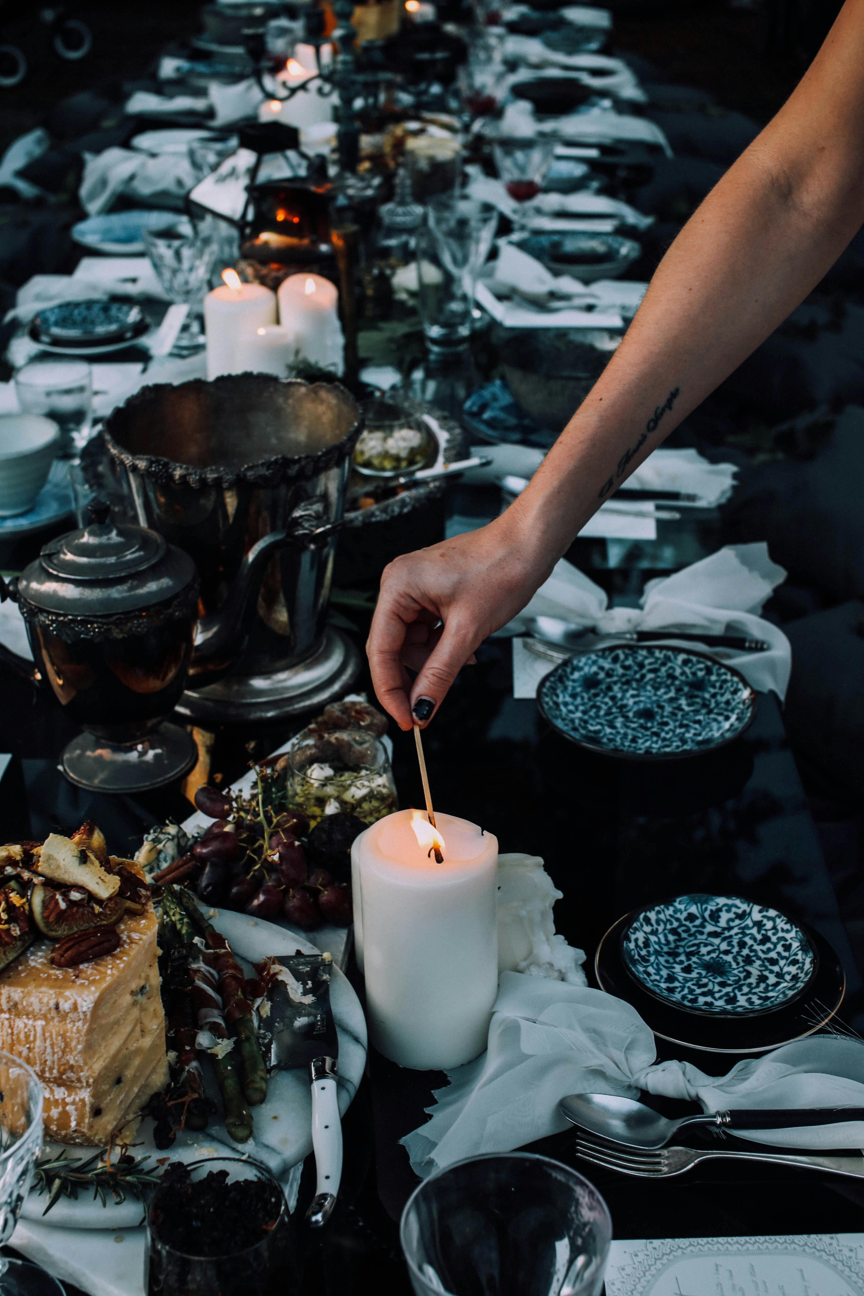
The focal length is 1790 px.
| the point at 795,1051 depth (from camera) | 108cm |
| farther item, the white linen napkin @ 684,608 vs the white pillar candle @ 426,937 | the white linen napkin |
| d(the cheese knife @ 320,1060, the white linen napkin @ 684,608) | 66cm |
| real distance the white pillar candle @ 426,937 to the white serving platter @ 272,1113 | 13cm |
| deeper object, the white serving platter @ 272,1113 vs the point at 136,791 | the point at 136,791 |
